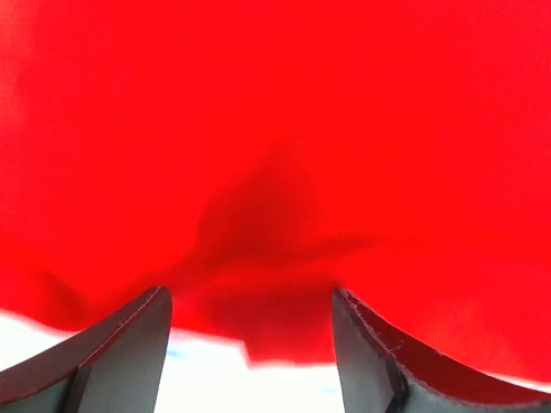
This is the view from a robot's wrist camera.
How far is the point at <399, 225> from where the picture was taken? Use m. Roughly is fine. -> Approximately 0.16m
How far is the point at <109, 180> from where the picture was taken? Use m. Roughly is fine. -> Approximately 0.16m
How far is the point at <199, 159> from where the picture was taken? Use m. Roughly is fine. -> Approximately 0.16m
